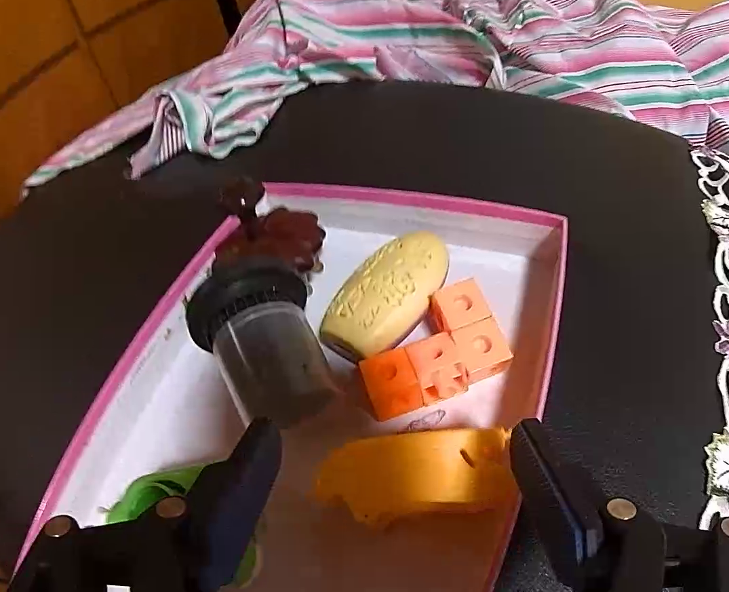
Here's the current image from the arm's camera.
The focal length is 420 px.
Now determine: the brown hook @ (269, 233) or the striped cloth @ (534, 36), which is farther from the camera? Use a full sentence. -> Between the striped cloth @ (534, 36) and the brown hook @ (269, 233), the one that lies farther from the camera is the striped cloth.
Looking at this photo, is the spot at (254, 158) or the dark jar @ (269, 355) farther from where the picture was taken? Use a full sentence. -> Seen from the camera, of the spot at (254, 158) and the dark jar @ (269, 355) the further one is the spot at (254, 158).
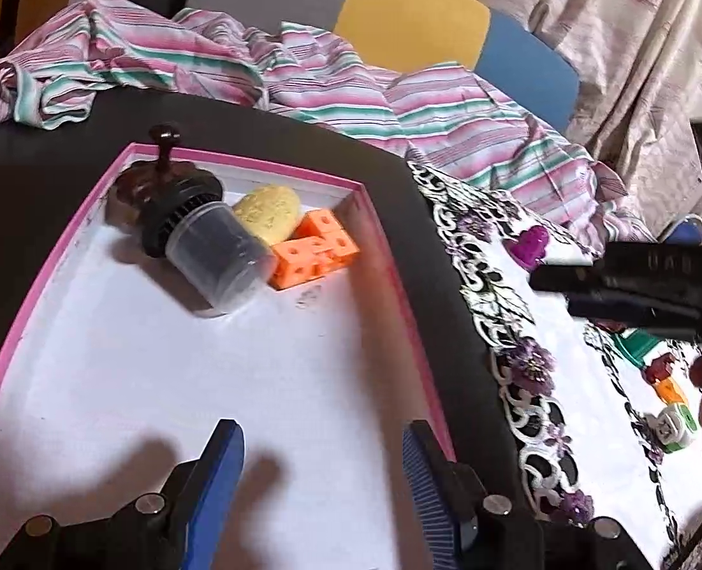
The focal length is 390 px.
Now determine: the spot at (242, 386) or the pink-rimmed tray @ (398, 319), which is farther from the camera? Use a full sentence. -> Between the pink-rimmed tray @ (398, 319) and the spot at (242, 386), the one that lies farther from the camera is the pink-rimmed tray @ (398, 319).
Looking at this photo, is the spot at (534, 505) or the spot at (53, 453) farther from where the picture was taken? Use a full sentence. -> Seen from the camera, of the spot at (534, 505) and the spot at (53, 453) the further one is the spot at (534, 505).
